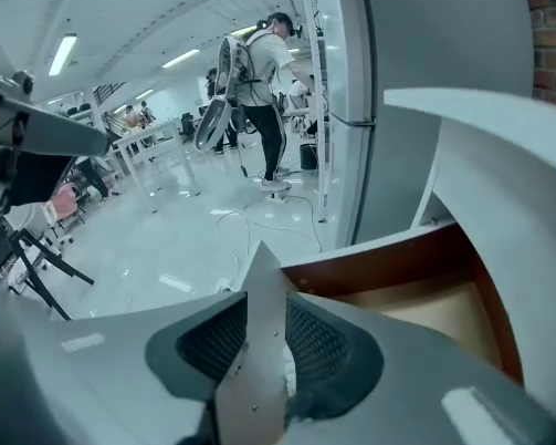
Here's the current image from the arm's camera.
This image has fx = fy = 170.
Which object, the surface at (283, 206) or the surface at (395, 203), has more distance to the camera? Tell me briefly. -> The surface at (283, 206) is further away.
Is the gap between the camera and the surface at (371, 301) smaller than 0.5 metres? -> Yes.
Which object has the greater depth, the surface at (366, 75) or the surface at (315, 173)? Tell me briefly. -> The surface at (315, 173) is farther.
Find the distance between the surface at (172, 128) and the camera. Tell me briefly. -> About 1.17 metres from the camera.
